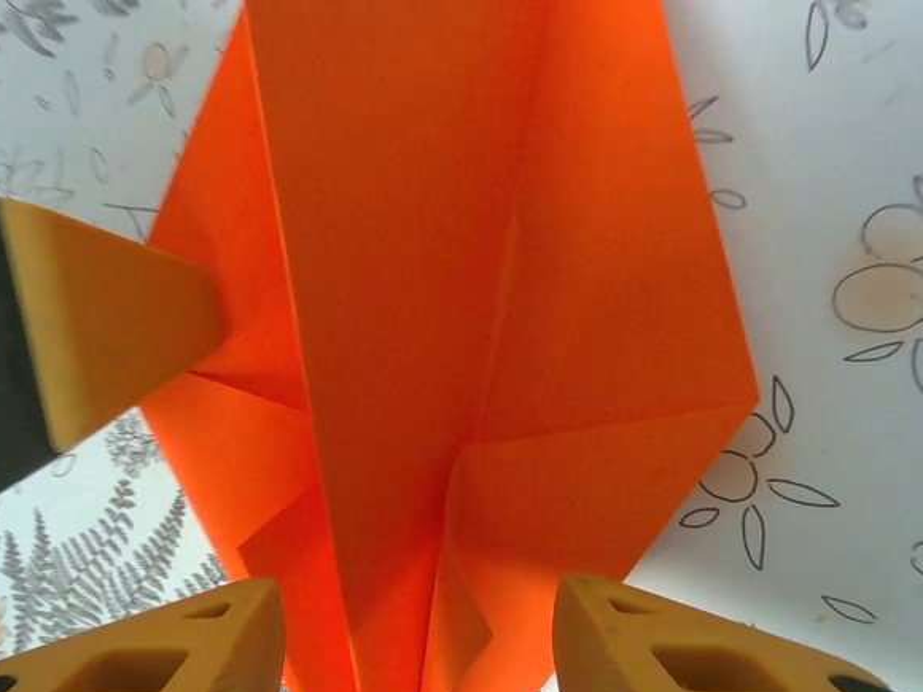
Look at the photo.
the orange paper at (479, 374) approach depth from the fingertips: 37mm
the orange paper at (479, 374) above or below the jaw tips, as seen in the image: above
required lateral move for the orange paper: right
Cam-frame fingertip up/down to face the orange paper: up
